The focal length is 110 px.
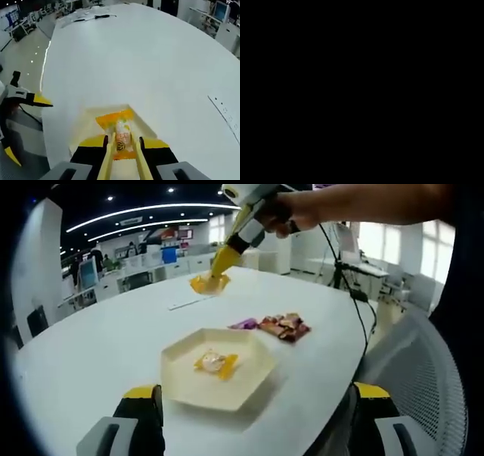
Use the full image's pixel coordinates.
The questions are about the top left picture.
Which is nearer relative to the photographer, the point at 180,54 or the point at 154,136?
the point at 154,136

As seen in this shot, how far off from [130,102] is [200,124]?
0.779ft

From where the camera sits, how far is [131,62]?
461 mm

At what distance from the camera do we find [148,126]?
26.3 cm

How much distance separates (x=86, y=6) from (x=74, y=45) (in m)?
5.104

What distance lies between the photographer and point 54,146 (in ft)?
0.876

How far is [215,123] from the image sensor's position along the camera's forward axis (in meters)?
0.266

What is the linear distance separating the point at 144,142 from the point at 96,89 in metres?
0.316

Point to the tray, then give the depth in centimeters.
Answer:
(84, 128), 29.0 centimeters

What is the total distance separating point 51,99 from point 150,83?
0.366 meters

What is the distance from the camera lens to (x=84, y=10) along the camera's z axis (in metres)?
1.121

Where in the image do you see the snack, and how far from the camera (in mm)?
(121, 137), 123 mm

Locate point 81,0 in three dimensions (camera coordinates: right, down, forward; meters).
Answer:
(-1.790, -3.976, 3.701)

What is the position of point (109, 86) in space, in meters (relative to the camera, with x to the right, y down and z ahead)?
(-0.035, -0.012, 0.391)

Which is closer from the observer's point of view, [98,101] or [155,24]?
[98,101]

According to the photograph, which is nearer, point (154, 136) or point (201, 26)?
point (154, 136)

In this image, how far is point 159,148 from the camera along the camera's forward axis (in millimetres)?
79

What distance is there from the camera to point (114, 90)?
1.241ft

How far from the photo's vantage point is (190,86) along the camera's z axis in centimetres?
36.6
